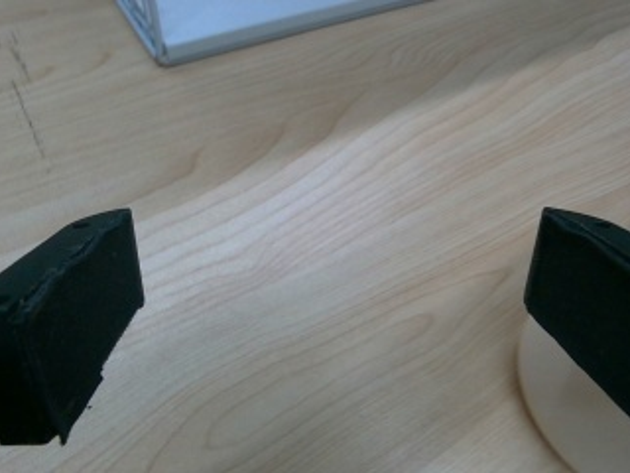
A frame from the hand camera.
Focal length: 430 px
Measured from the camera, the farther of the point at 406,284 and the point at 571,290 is the point at 406,284.
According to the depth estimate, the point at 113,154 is 8 inches from the camera.
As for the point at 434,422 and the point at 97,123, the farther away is the point at 97,123.
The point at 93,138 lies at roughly 9 inches from the camera.
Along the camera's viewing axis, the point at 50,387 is 2 inches out.
